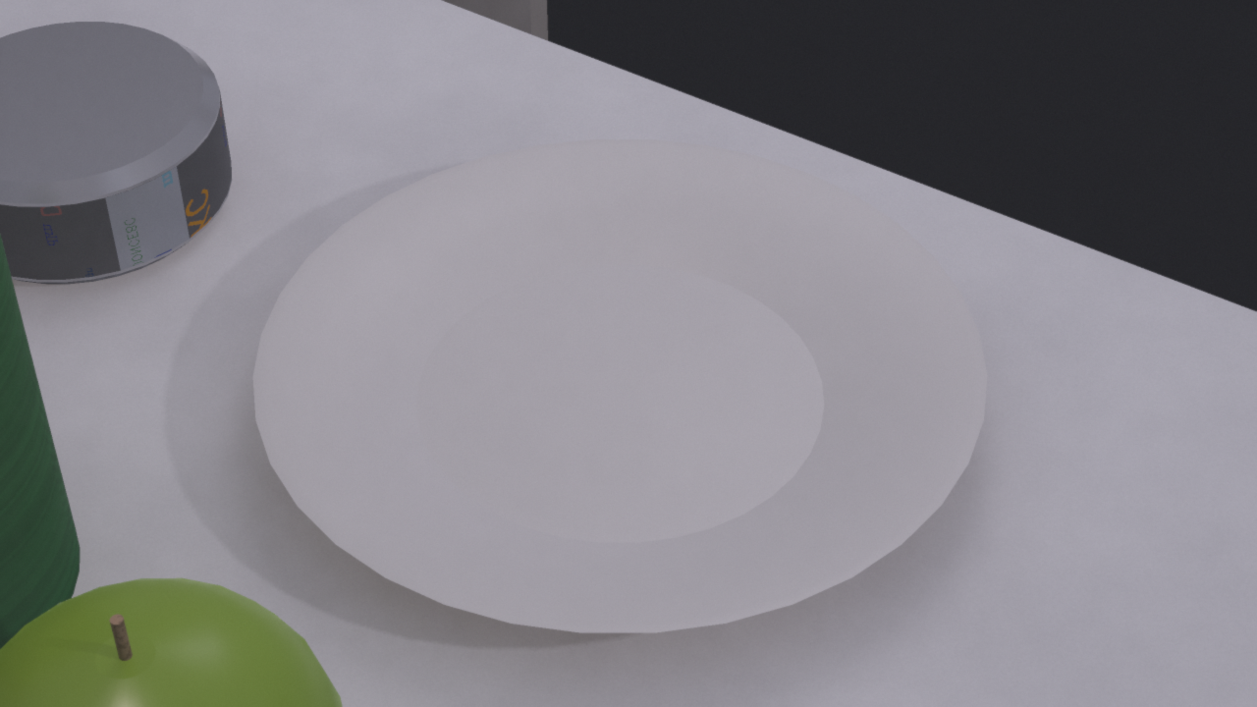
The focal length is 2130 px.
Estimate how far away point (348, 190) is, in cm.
61.6
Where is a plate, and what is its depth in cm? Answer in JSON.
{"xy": [620, 386], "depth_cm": 54.8}
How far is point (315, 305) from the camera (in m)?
0.554
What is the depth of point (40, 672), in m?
0.395
